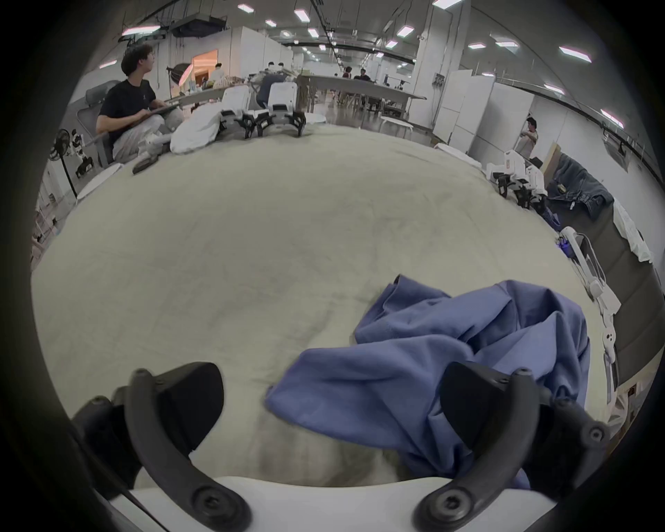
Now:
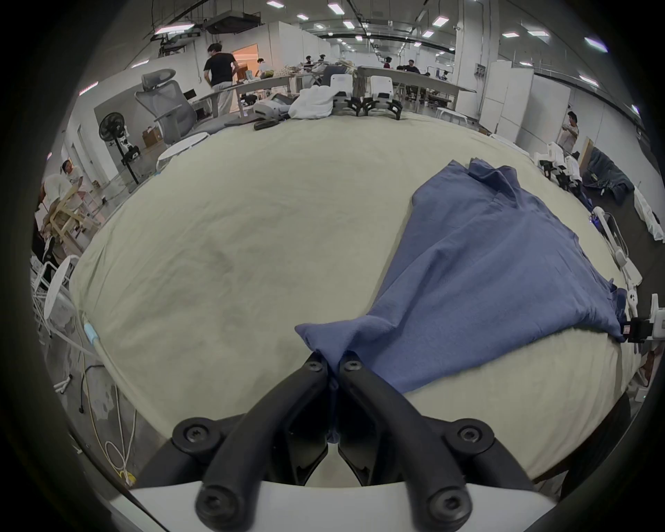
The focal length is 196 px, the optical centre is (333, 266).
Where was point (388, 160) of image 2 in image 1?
[182, 240]
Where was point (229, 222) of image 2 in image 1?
out of view
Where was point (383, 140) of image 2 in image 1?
[222, 185]
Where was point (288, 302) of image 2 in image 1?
out of view
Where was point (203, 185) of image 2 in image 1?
[57, 278]
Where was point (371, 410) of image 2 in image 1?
on the gripper
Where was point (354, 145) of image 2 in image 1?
[172, 207]
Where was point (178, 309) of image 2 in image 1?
out of view
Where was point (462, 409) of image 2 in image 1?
out of view
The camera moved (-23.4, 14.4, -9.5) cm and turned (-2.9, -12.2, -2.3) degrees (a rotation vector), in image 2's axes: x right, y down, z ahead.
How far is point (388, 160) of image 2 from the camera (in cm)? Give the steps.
Same point in image 1: (182, 240)
Lens distortion: too large to triangulate
Depth ≈ 31.4 cm
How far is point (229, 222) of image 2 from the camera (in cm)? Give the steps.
Same point in image 1: out of view, so can't triangulate
Depth ≈ 21.5 cm
